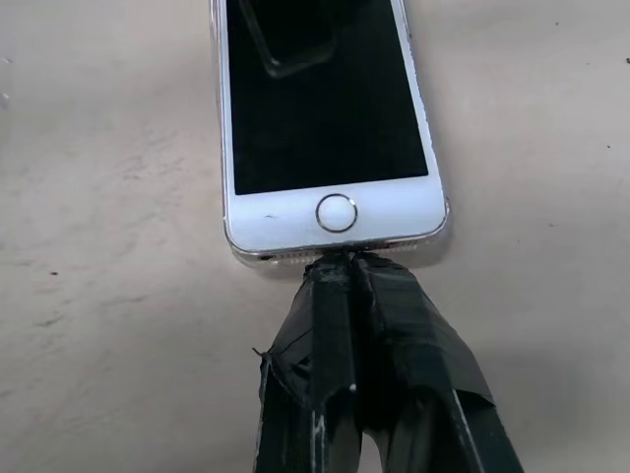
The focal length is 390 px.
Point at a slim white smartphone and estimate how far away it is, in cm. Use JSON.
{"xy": [331, 165], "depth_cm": 10.3}
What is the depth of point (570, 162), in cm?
11.3
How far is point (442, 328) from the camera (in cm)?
6.5
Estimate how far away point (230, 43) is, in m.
0.115
